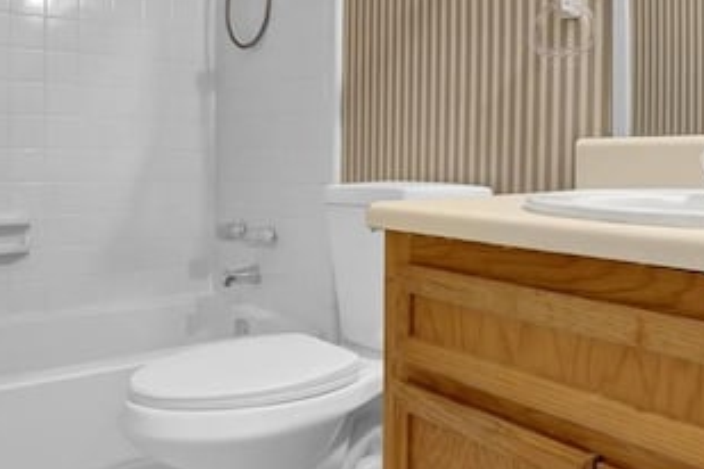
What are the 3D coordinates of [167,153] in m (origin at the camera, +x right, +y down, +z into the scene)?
(-0.65, -0.29, 2.51)

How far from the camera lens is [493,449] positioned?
0.87 meters

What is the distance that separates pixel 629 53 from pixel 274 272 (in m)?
1.29

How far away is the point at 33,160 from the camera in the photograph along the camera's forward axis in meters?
2.25

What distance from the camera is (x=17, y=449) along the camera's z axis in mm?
1712

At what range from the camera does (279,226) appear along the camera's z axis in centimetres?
226

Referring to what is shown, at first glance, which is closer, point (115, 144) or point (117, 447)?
point (117, 447)

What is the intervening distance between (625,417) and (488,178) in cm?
96

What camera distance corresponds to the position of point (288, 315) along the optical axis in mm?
2177

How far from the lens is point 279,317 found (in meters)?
2.15

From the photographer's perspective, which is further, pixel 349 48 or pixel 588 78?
pixel 349 48

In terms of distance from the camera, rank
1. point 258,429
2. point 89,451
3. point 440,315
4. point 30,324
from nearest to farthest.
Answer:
point 440,315, point 258,429, point 89,451, point 30,324

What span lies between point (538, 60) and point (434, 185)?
1.23ft

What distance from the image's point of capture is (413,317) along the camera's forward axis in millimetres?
991

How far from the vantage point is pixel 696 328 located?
0.65 m

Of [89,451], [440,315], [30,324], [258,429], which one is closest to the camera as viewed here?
[440,315]

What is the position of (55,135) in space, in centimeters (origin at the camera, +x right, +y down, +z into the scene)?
(-94, -32, 228)

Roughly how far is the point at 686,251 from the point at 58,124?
210 cm

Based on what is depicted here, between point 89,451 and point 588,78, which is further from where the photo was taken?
point 89,451

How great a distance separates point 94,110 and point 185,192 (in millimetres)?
421

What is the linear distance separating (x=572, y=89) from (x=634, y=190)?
0.33 metres

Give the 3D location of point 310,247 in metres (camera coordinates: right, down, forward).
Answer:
(-0.12, 0.03, 2.11)

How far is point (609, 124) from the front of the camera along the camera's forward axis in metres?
1.35
